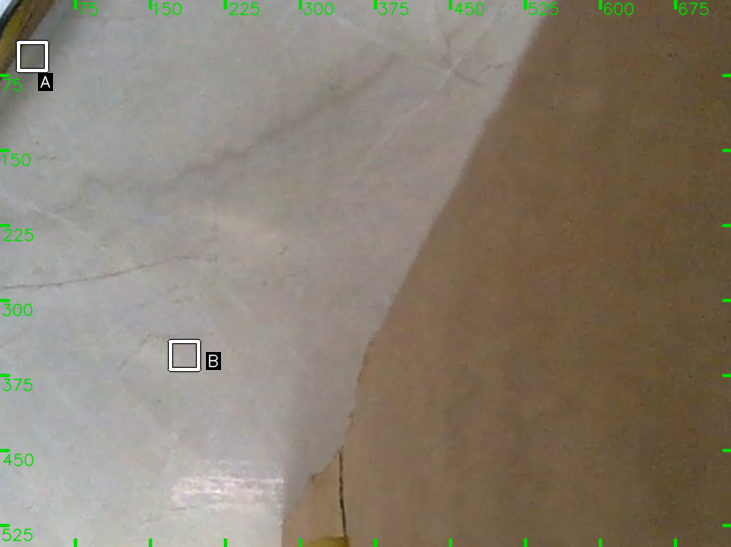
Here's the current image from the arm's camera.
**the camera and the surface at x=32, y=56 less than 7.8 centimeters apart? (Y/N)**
N.

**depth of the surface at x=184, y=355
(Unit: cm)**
Roughly 13.9 centimeters.

